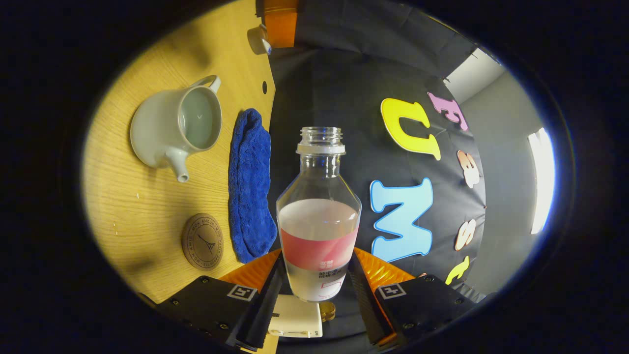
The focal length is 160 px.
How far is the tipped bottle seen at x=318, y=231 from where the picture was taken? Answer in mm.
88 millimetres, roughly.

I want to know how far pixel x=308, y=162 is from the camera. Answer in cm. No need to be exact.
Estimated at 10 centimetres.

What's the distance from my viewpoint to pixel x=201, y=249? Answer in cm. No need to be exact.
It's about 15 centimetres away.

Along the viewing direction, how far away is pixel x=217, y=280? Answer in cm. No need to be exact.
I'd estimate 6 centimetres.

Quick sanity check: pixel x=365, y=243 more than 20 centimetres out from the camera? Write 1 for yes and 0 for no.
1

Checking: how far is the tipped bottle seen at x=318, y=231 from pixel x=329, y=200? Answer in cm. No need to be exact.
Roughly 2 centimetres in a straight line.

